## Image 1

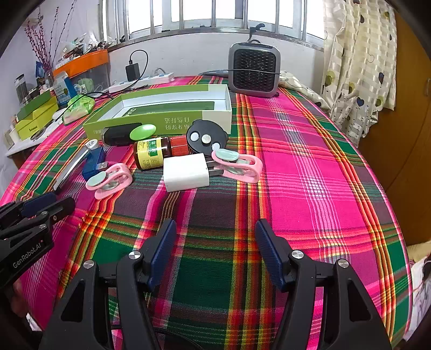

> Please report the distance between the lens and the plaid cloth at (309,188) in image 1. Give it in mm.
151 mm
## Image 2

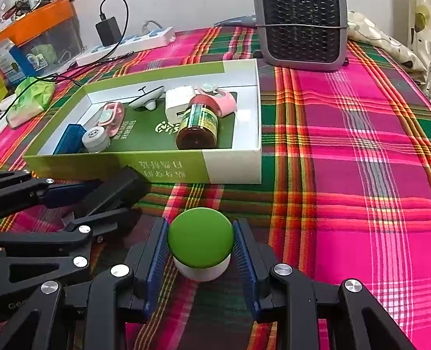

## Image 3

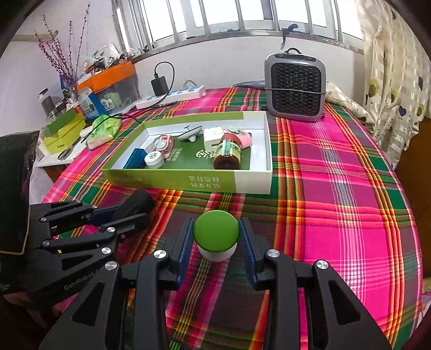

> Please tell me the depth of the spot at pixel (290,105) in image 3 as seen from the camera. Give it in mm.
259 mm
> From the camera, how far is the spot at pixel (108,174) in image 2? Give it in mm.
187 mm
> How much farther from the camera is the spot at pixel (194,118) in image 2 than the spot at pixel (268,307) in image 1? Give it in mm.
103 mm
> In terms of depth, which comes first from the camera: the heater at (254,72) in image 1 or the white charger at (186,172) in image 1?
The white charger
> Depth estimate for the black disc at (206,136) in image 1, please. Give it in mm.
171 mm
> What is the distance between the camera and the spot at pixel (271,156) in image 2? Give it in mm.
188 mm
